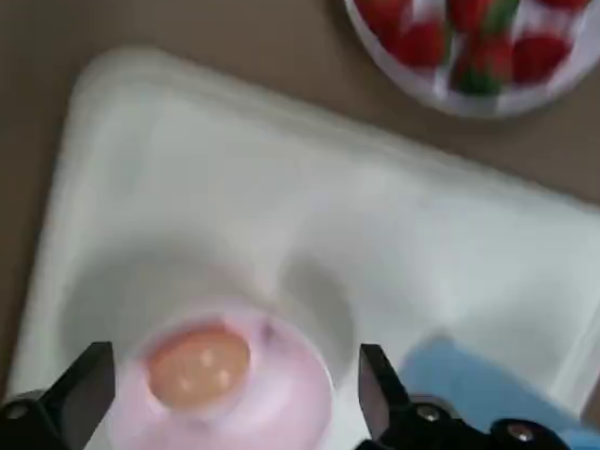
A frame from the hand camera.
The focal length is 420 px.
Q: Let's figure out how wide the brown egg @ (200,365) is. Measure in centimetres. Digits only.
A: 5.7
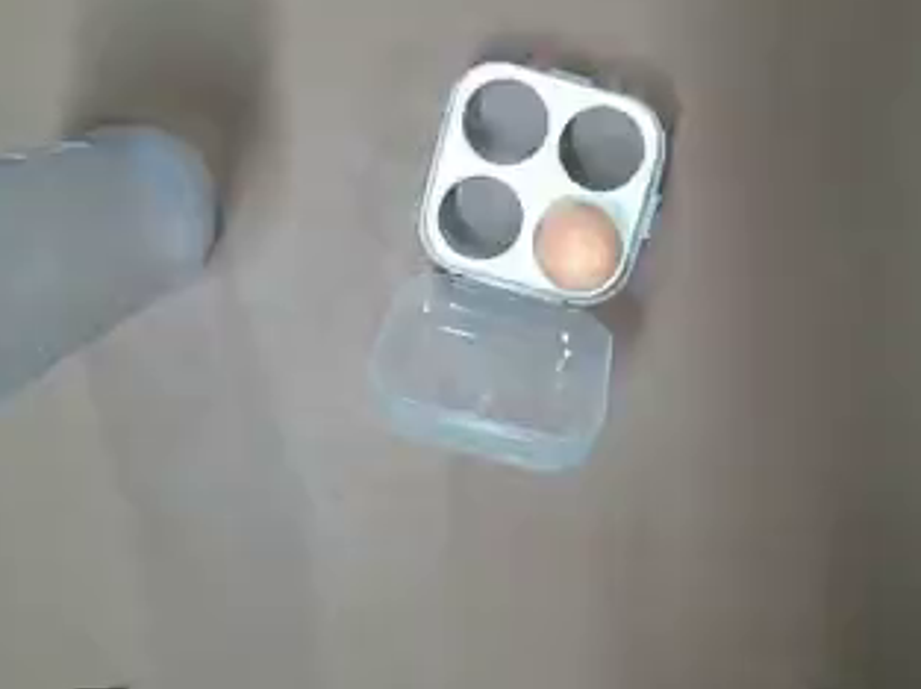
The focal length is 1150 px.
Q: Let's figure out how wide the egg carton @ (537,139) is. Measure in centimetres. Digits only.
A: 10.9
